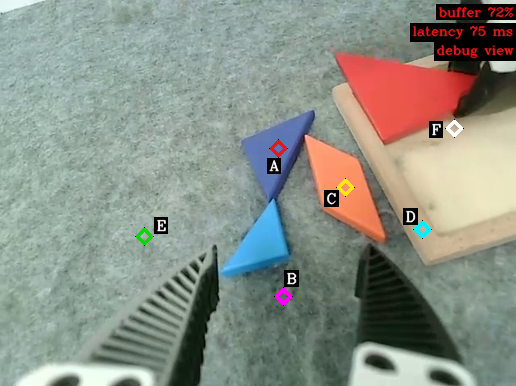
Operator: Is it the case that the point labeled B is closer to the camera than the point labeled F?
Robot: yes
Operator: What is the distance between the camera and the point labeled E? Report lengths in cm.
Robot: The range from the camera to the point labeled E is 20.4 cm.
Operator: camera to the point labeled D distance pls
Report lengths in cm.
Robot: The depth of the point labeled D is 17.7 cm.
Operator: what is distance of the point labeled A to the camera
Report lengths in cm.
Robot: From the viewpoint of this photo, the point labeled A is 21.1 cm away.
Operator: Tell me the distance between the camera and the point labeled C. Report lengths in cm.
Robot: The point labeled C lies at roughly 19.3 cm from the camera.
